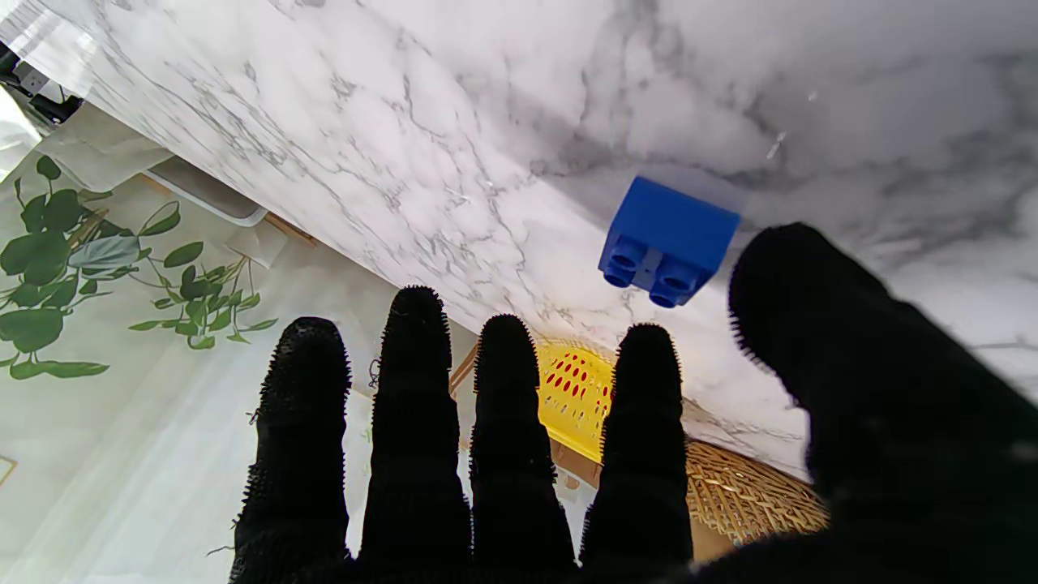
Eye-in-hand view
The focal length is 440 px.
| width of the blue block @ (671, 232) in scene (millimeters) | 31 |
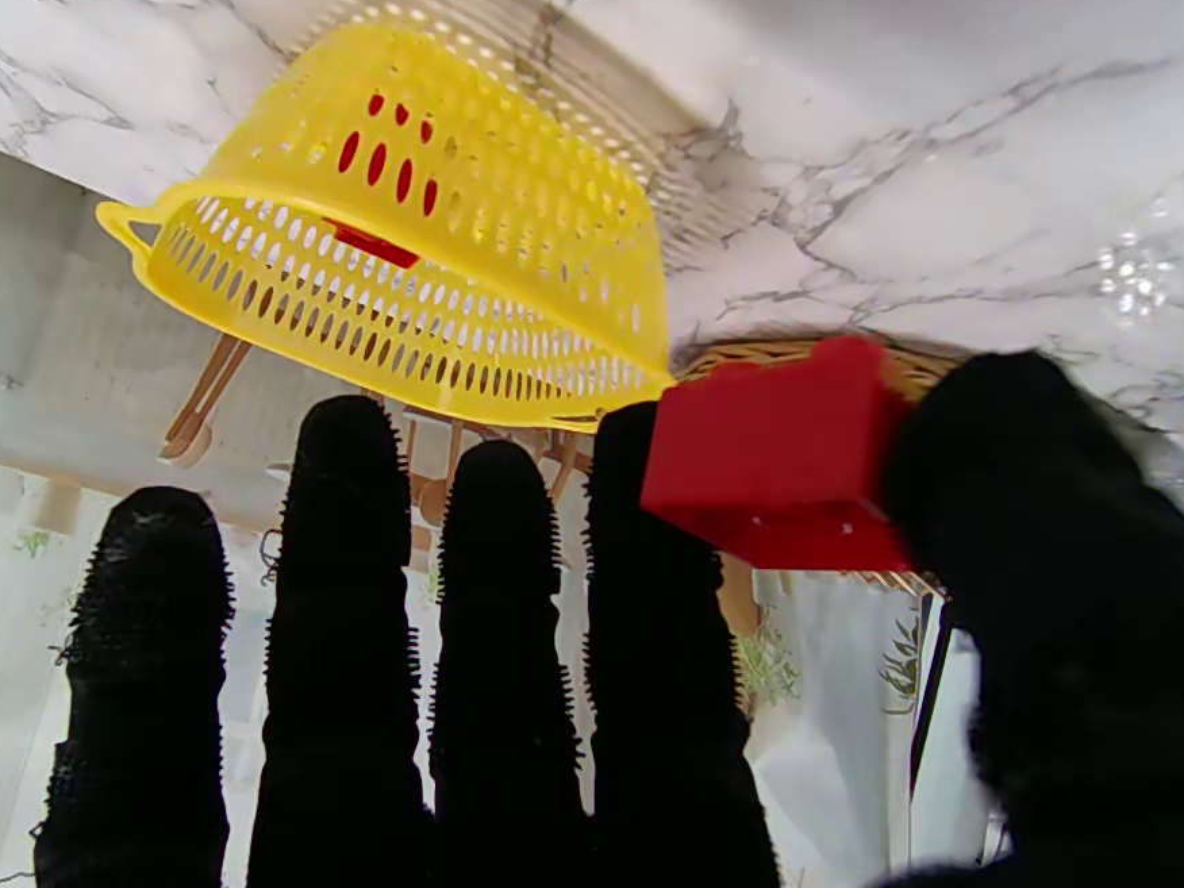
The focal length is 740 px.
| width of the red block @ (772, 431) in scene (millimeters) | 28 |
